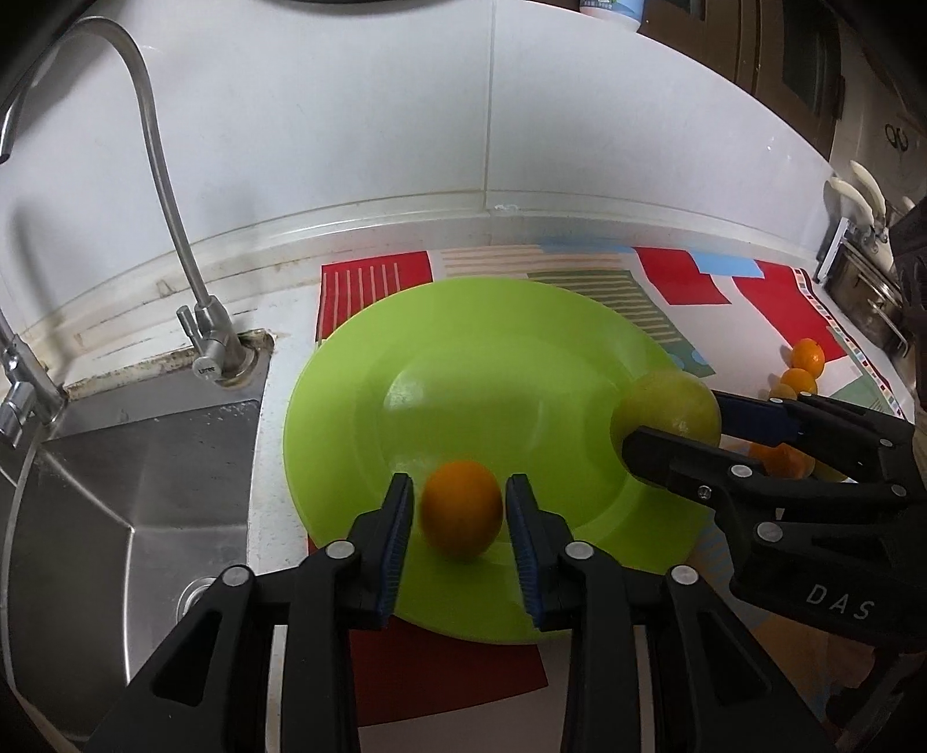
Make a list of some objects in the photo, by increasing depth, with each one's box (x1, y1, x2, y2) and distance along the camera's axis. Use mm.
1. metal faucet: [0, 16, 255, 419], 195 mm
2. green plate: [284, 278, 709, 642], 198 mm

